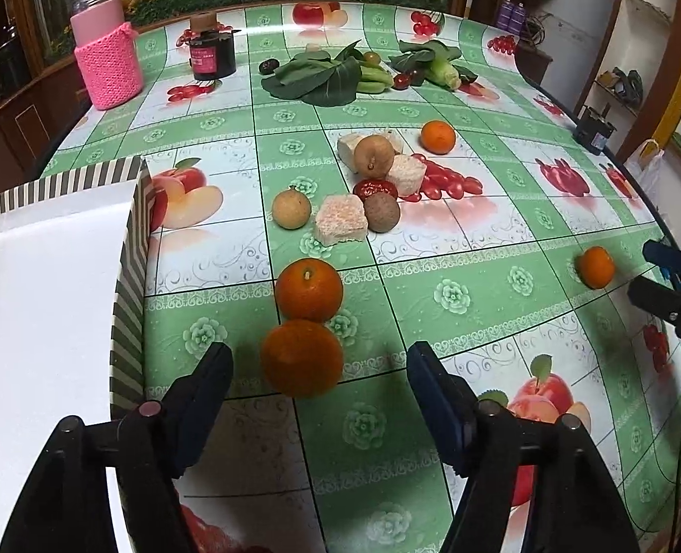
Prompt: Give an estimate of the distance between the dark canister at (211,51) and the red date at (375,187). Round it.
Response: 28 cm

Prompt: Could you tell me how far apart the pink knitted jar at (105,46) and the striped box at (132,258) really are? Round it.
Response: 30 cm

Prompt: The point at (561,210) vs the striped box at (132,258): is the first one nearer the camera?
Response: no

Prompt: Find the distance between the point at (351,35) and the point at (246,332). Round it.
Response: 50 cm

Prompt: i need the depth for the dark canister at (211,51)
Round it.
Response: 27 cm

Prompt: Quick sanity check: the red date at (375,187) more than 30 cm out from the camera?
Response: no

